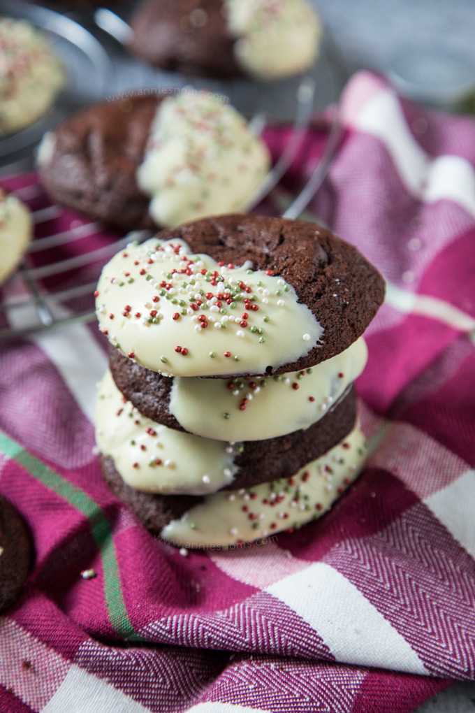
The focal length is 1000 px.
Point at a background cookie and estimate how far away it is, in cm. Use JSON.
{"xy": [101, 161], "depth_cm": 33.3}
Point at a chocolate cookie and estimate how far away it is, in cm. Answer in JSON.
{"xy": [269, 259], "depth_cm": 23.7}
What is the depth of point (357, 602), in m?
0.236
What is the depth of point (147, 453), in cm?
25.3
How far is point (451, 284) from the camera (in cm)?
30.8
